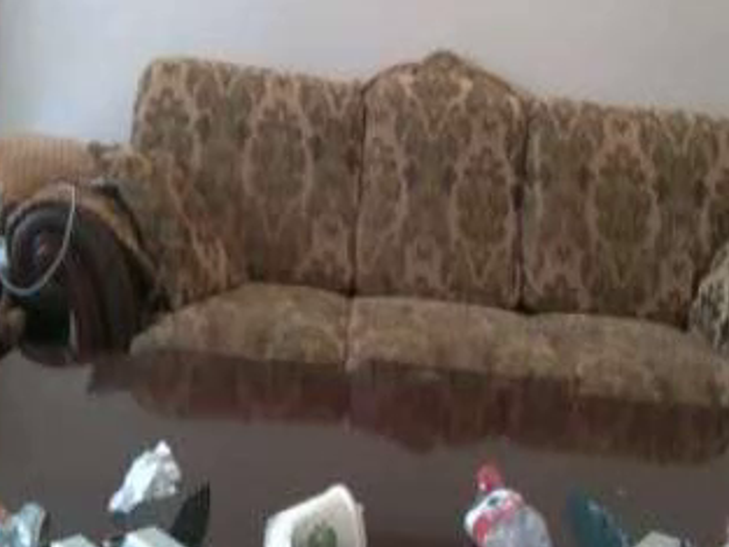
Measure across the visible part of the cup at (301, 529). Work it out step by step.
Real size ≈ 10.8 cm
Opposite edges: (263, 533), (363, 524)
Size in the image = √((363 - 263)² + (533 - 524)²) = 100 px
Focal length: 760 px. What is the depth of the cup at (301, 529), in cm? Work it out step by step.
Depth = focal length × real size / size in the image = 760 × 10.8 / 100 = 82.1 cm
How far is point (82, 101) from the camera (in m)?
2.680
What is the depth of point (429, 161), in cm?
239.7
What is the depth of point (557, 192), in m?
2.373
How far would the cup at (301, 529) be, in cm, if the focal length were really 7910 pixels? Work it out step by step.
Depth = focal length × real size / size in the image = 7910 × 10.8 / 100 = 854.3 cm
